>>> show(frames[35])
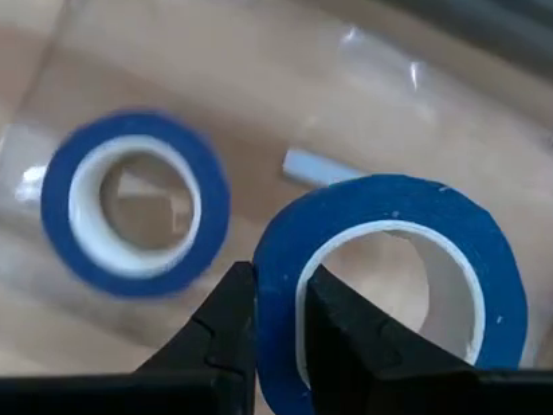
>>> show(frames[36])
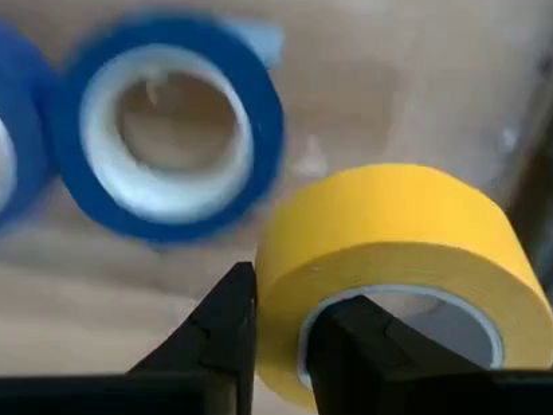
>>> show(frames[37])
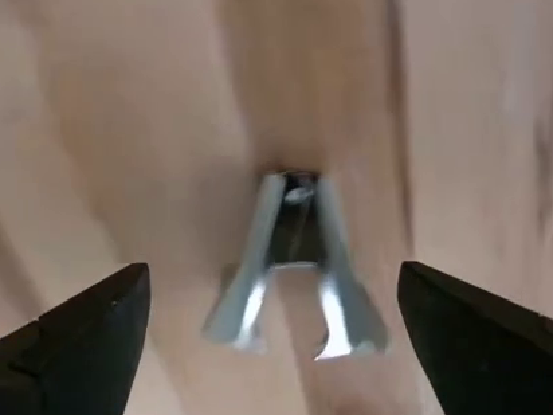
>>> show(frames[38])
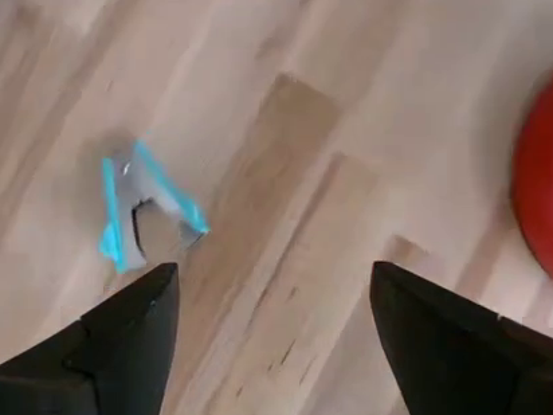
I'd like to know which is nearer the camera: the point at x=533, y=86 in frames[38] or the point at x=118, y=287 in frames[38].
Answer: point at x=118, y=287 in frames[38]
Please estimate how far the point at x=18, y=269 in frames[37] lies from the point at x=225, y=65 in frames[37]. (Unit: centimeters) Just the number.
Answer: 10.5
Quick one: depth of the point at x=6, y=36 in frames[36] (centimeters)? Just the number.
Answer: 11.0
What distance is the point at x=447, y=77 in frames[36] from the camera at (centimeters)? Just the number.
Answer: 14.6
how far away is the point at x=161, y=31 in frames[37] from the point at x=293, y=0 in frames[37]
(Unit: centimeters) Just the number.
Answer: 3.4
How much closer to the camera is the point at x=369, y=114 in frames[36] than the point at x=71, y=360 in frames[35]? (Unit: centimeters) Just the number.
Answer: 2.3
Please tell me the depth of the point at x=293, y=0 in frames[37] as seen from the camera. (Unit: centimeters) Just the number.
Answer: 10.7
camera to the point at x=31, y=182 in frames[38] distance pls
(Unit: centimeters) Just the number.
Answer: 19.5
